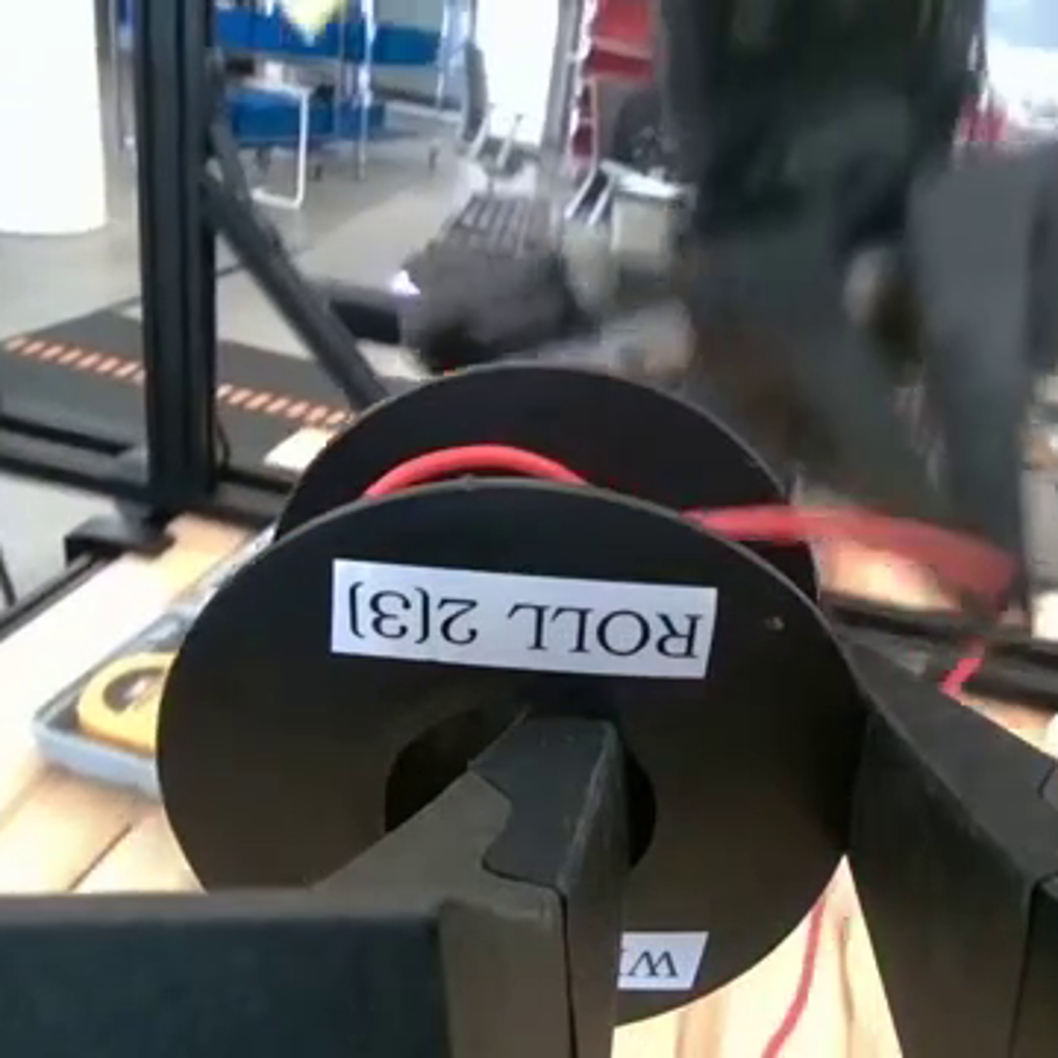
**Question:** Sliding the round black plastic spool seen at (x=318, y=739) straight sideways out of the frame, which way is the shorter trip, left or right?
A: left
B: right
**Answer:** A

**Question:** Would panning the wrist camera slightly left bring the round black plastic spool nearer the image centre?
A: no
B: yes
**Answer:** B

